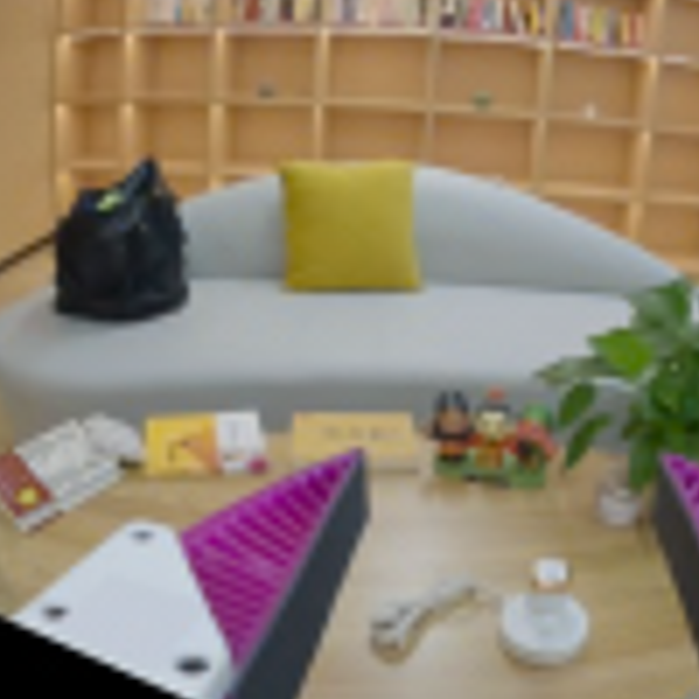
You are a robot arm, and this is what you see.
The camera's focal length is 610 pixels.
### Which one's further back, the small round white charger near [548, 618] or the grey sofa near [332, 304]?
the grey sofa

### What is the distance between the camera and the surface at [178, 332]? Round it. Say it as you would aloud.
one hundred forty-six centimetres

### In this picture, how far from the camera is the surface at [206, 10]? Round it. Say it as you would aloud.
two hundred eighty-one centimetres

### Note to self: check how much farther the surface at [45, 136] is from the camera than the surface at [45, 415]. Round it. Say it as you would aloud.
one hundred sixty-eight centimetres

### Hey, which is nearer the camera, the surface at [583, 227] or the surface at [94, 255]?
the surface at [94, 255]

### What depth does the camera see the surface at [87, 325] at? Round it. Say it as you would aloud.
one hundred forty-seven centimetres

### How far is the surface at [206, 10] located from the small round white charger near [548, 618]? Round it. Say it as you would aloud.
three hundred fifteen centimetres

